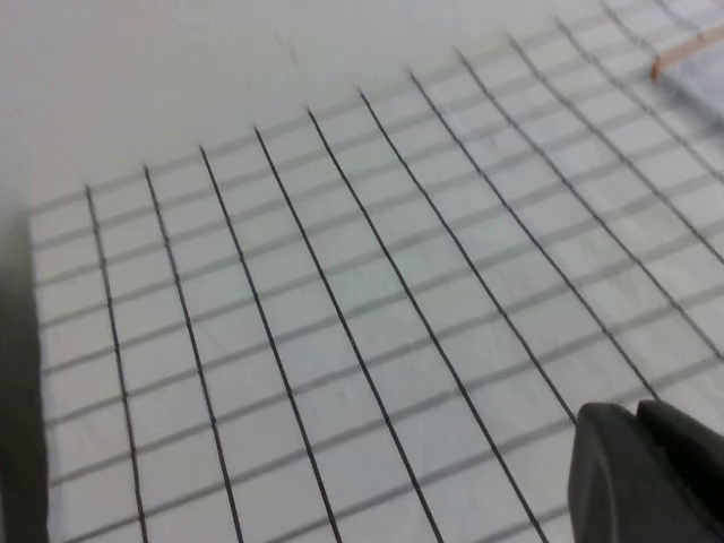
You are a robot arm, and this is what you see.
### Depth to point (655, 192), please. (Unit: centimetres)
53.4 cm, roughly.

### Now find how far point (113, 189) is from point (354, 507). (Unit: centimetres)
Around 31.7 cm.

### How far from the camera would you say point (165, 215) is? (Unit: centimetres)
Close to 54.8 cm.

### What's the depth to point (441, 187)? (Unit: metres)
Somewhere near 0.546 m.

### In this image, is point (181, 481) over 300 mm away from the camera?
Yep.

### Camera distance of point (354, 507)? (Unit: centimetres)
38.1 cm, roughly.

